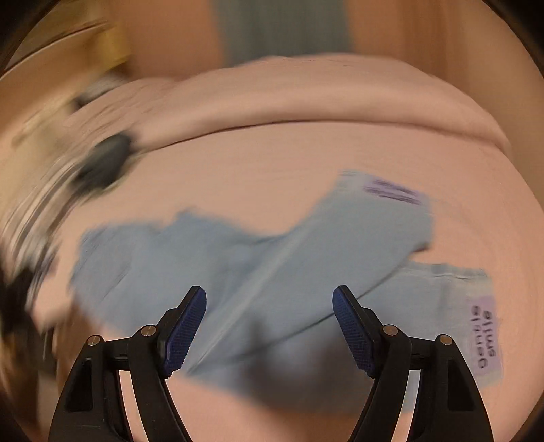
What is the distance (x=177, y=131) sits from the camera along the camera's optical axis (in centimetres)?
54.4

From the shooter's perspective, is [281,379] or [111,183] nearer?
[281,379]

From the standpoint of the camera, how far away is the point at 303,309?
19.4 cm

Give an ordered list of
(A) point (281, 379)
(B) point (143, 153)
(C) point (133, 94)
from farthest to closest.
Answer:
(C) point (133, 94) > (B) point (143, 153) > (A) point (281, 379)

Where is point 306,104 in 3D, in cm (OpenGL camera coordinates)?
(8.4, 30.3, -43.2)

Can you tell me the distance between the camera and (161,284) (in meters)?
0.242

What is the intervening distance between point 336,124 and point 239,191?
0.295m

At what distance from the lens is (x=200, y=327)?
199mm

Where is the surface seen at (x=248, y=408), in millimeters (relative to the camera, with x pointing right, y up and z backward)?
(-21, -160, -138)

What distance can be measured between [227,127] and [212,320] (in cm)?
49.7

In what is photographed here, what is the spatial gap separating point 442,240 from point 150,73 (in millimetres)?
1828

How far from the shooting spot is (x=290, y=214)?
28.1 cm

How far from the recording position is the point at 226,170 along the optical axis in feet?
1.272

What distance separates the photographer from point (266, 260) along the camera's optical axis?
0.239 metres

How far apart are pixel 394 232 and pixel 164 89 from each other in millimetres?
1322

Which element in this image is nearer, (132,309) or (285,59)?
(132,309)

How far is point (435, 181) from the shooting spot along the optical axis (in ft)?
0.873

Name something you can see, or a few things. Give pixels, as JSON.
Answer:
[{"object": "lilac printed label", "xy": [486, 337]}]
